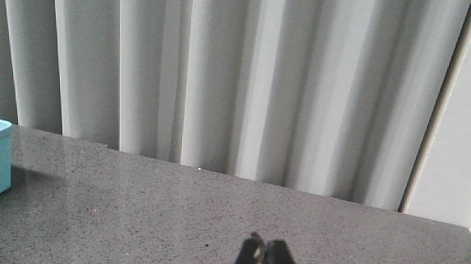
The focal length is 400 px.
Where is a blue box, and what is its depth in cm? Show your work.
Location: (4, 157)
Opposite edges: (6, 120), (6, 189)
Apparent span = 189 - 120 = 69 px
Physical span ≈ 10.1 cm
Distance from the camera = focal length * physical span / apparent span = 400 * 10.1 / 69 = 58.6 cm
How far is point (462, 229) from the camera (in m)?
0.689
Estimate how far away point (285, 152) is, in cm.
72.9
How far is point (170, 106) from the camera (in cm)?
73.5
